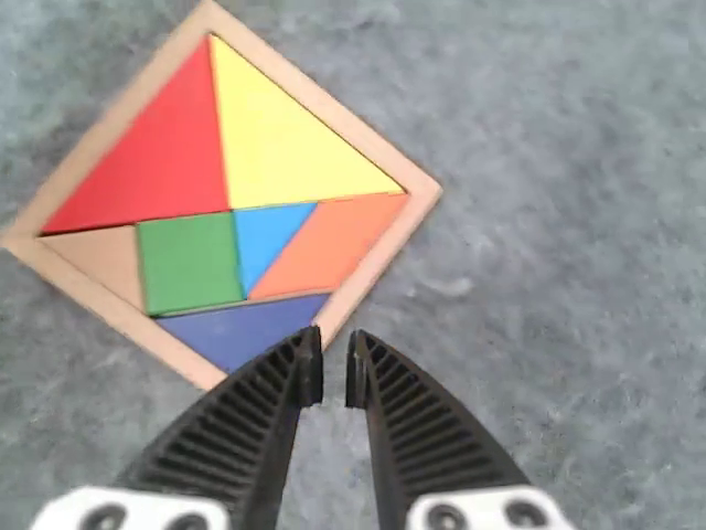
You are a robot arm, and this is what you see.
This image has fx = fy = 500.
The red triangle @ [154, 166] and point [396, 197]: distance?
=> about 3.8 inches
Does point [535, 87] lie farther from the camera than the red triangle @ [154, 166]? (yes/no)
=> yes
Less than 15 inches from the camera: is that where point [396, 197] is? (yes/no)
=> yes
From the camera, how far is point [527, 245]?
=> about 8.9 inches
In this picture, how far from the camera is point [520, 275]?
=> about 8.8 inches
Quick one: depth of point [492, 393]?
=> about 8.7 inches
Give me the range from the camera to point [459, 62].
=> about 8.8 inches
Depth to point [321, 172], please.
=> about 7.9 inches
